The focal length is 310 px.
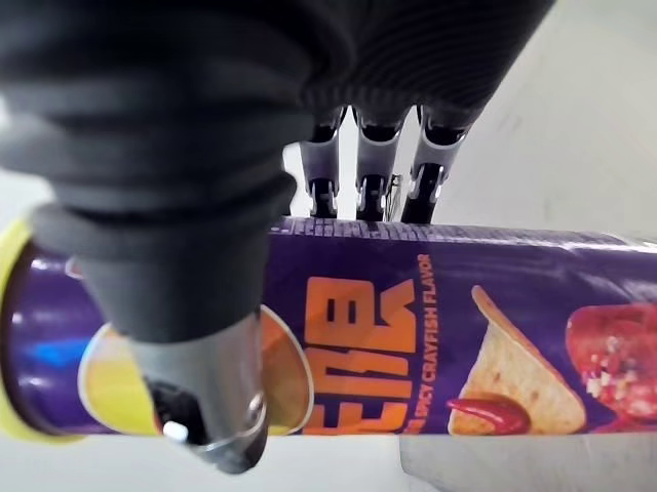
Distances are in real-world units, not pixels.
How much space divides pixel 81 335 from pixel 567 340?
0.13 metres

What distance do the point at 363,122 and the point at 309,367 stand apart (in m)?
0.09

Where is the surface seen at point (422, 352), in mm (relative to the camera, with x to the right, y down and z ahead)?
(29, 27, 88)

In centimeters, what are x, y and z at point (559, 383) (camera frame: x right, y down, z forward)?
(7.1, 3.7, 9.2)

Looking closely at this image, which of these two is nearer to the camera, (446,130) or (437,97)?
(437,97)

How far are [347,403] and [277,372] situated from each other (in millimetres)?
21

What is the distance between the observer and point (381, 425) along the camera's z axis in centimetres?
8.6

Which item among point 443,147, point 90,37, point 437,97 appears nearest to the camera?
point 90,37

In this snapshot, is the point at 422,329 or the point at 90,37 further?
the point at 422,329

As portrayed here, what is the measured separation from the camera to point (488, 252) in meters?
0.10

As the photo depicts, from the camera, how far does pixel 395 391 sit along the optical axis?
0.09 metres

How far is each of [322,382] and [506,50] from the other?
3.43 inches

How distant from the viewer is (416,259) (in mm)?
95

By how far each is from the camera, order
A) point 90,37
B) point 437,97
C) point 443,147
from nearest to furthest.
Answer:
point 90,37
point 437,97
point 443,147

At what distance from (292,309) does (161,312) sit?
0.04m

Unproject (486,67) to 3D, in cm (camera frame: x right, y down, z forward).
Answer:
(3.4, -3.9, 6.4)

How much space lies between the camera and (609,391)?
9.2 centimetres

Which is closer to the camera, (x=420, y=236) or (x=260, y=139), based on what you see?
(x=260, y=139)

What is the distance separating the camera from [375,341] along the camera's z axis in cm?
8.7

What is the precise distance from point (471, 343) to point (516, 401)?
0.075 feet

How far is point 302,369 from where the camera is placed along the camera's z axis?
0.09m

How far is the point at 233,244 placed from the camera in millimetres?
53

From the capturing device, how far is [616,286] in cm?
9.6
